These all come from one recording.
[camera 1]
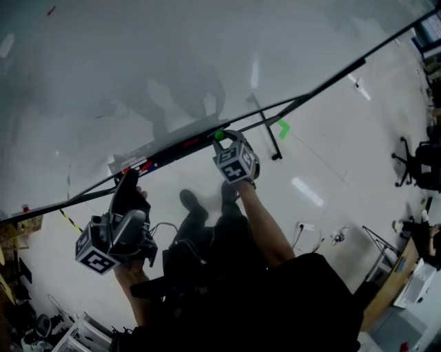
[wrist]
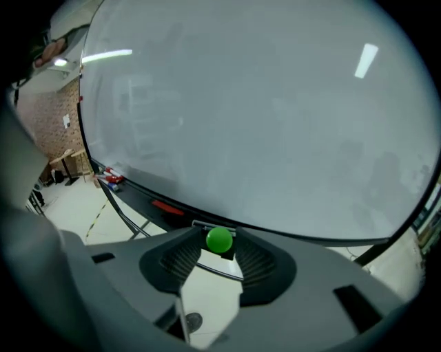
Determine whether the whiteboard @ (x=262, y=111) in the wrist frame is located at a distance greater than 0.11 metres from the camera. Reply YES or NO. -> YES
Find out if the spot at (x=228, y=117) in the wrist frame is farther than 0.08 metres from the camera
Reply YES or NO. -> YES
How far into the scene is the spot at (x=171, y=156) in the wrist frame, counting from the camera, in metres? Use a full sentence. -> The camera is separated from the spot at (x=171, y=156) in the wrist frame by 0.293 metres.
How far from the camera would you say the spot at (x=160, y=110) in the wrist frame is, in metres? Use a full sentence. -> The scene depth at the spot at (x=160, y=110) in the wrist frame is 0.240 metres.
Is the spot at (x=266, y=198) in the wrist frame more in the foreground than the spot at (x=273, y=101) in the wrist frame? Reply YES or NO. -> NO
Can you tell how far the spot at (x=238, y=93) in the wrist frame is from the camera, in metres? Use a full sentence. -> Measured from the camera, the spot at (x=238, y=93) in the wrist frame is 0.170 metres away.
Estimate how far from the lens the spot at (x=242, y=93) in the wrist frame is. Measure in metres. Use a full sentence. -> The spot at (x=242, y=93) in the wrist frame appears at a camera distance of 0.168 metres.
